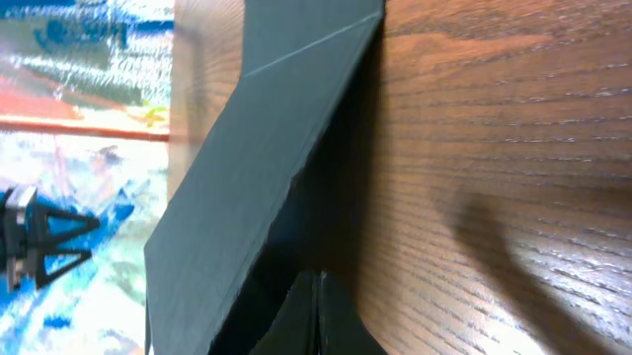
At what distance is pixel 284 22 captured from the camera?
8.77 inches

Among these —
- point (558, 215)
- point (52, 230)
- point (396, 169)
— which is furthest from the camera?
point (52, 230)

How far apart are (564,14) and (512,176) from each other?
0.137ft

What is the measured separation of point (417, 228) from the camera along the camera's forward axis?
0.387 feet

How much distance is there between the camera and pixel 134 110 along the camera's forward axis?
2.938 ft

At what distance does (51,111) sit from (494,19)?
1020 millimetres

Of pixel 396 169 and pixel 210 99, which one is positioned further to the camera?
pixel 210 99

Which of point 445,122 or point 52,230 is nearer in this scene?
point 445,122

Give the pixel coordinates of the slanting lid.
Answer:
[258, 159]

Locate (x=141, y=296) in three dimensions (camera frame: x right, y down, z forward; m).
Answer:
(-0.529, 0.371, 0.981)

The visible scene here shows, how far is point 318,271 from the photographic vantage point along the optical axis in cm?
17.9

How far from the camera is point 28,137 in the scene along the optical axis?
793mm

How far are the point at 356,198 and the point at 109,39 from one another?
0.961 m

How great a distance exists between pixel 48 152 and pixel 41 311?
438 mm

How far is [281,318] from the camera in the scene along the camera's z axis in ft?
0.220

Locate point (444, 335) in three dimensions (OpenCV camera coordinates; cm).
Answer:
(4.4, 5.4, 10.7)

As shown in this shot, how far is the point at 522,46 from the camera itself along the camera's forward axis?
0.086m

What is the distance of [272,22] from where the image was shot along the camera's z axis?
0.796ft
